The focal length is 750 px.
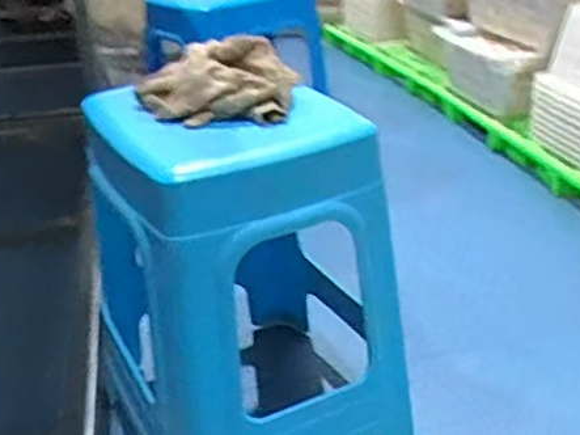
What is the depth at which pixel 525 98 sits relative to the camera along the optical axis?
1898mm

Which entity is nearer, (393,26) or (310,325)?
(310,325)

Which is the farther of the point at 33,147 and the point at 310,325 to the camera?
the point at 33,147

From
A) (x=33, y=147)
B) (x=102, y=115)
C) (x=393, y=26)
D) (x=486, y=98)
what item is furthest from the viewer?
(x=393, y=26)

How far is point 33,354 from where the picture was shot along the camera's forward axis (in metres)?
1.424

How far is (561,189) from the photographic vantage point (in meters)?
1.686

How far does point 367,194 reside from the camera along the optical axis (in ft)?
2.673

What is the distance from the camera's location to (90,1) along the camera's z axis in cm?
193.9

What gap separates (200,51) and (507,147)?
3.860ft

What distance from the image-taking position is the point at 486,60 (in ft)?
6.441

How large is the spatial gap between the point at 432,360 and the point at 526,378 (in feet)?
0.489

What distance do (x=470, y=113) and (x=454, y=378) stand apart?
1.100 m

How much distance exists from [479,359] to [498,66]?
0.941 m

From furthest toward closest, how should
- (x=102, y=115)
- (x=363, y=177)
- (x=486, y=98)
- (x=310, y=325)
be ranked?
(x=486, y=98) → (x=310, y=325) → (x=102, y=115) → (x=363, y=177)

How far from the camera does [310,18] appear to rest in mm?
1831

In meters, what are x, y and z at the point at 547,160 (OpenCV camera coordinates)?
(0.619, -0.137, 1.794)

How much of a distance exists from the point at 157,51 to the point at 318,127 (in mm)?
1005

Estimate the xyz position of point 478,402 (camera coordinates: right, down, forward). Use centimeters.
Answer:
(28.3, 27.8, 112.0)

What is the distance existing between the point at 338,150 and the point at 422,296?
1.964 feet

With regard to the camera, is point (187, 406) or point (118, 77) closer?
point (187, 406)

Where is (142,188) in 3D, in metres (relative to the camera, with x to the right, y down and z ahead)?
(-0.152, -0.030, 0.766)

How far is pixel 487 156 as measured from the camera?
184.7 centimetres

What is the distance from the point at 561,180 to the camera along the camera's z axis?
67.16 inches
